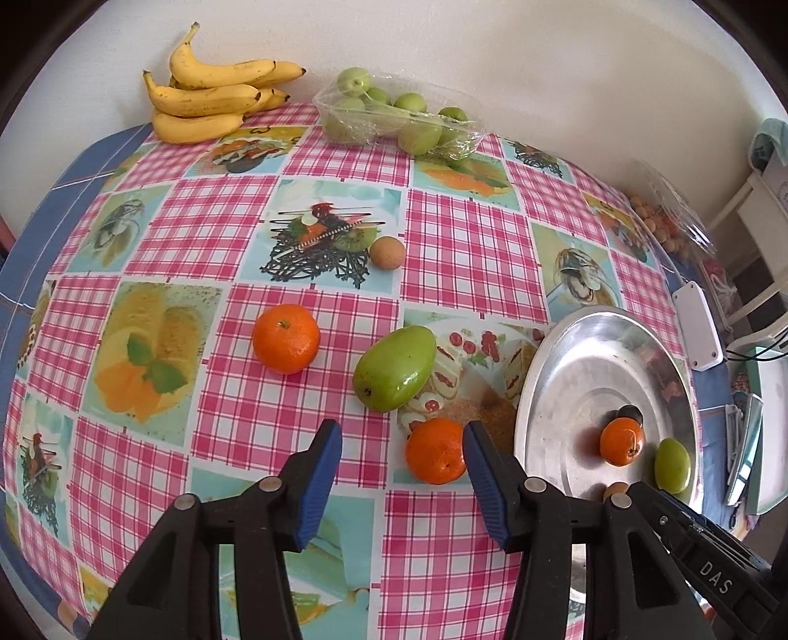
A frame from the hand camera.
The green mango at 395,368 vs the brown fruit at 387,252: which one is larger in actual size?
The green mango.

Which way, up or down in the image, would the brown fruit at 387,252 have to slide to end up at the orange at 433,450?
Down.

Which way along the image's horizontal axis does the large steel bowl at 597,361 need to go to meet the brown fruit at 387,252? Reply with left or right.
Left.

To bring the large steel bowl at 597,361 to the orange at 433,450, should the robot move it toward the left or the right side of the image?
Left.

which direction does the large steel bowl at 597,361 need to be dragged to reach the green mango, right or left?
Left.

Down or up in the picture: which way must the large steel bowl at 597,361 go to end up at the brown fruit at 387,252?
Up.

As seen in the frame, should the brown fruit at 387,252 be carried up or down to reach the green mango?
Down.

